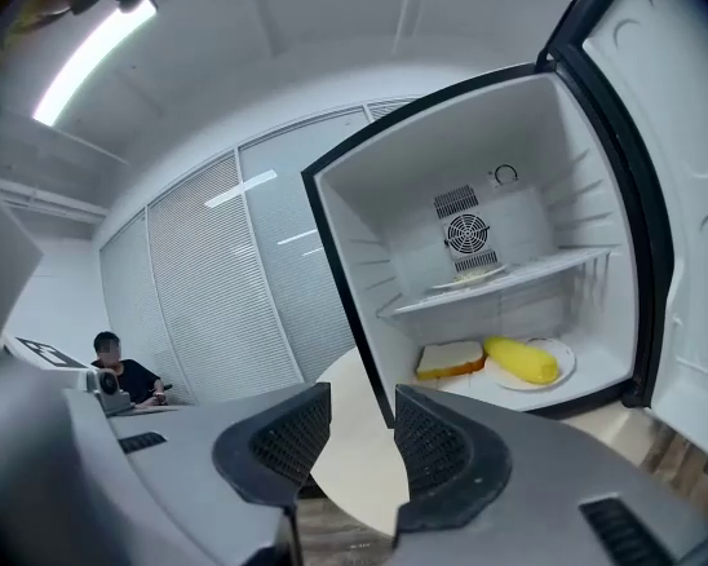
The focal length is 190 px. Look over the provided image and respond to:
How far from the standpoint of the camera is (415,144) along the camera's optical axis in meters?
0.246

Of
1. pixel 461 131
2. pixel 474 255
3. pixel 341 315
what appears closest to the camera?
pixel 461 131

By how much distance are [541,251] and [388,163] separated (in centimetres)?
33.9

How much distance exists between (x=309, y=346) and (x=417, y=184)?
122.0 centimetres

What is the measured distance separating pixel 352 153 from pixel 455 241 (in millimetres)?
264

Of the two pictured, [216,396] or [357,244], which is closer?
[357,244]

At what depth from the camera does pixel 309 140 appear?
131.8 cm

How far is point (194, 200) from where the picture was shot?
1347 millimetres

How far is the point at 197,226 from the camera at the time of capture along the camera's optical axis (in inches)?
52.84

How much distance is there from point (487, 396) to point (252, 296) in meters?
1.427

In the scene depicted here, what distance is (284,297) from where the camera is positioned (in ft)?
4.275

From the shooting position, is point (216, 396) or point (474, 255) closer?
point (474, 255)

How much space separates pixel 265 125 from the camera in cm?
132.2

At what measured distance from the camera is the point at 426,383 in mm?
333

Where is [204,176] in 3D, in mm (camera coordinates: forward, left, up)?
(1345, 1288, 926)

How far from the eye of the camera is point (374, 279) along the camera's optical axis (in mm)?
333

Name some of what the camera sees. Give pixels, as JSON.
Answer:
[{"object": "white plate", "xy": [566, 354]}, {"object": "wire shelf", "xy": [516, 277]}]

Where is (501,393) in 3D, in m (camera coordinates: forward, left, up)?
(0.223, -0.221, -0.165)
